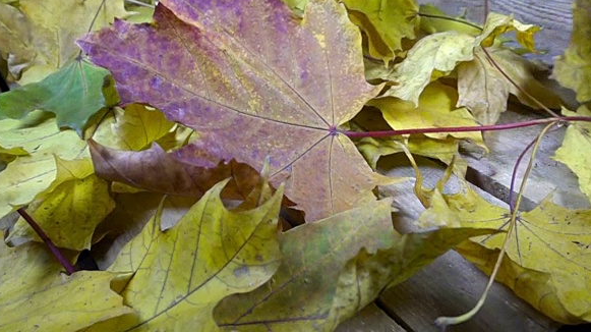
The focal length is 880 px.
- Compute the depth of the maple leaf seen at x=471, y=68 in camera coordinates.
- 57.3 centimeters
